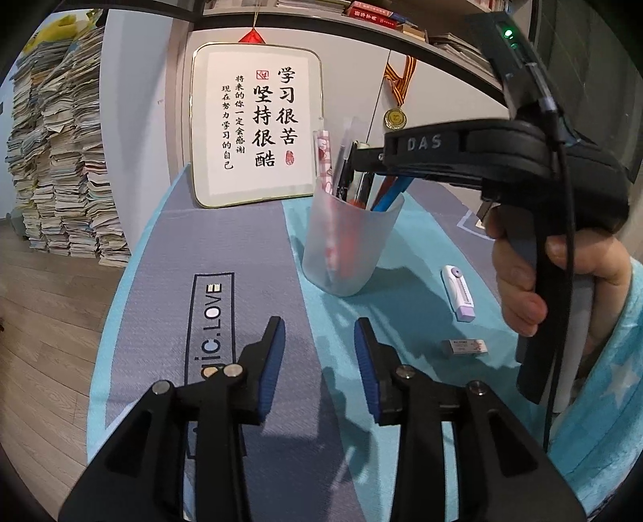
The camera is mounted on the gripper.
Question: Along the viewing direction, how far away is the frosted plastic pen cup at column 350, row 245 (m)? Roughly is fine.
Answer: around 0.19 m

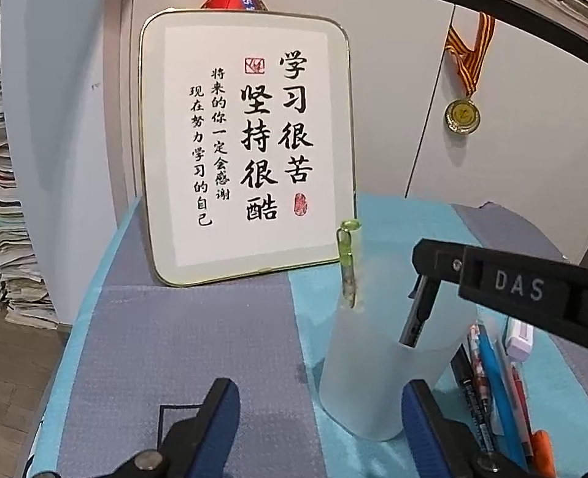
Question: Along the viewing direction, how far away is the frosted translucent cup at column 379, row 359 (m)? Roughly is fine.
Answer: around 0.17 m

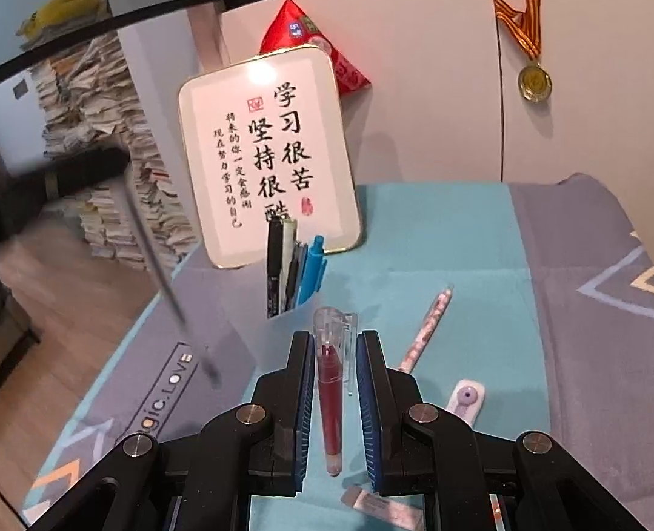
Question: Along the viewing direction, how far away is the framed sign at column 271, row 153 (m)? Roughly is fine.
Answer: around 0.41 m

